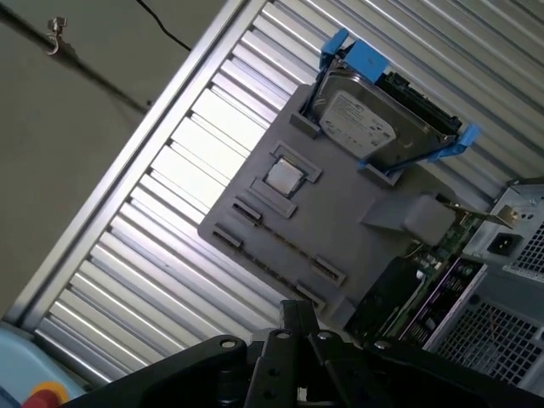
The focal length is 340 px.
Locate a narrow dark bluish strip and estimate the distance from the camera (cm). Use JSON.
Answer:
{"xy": [444, 285], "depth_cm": 36.4}

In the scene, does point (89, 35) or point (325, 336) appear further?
point (89, 35)

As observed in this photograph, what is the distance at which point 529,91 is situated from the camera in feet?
1.25

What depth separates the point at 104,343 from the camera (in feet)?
1.23

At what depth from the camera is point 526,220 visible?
0.34 meters

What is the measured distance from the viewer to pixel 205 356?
100 mm

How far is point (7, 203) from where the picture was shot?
1072 millimetres

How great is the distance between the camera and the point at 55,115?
1.03 m

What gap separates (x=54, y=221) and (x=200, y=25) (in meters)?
0.75

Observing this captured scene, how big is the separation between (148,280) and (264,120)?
222 mm

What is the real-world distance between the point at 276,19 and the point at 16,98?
40.87 inches

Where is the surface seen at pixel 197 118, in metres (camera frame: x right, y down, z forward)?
(-0.085, -0.100, 0.379)

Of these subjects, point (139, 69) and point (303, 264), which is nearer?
point (303, 264)

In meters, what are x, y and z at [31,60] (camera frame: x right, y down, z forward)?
(-0.742, -0.451, 1.021)

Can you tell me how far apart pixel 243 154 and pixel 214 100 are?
0.07 m

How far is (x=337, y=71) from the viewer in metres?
0.24

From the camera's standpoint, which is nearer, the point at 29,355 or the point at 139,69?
the point at 29,355

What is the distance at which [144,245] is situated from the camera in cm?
37.6
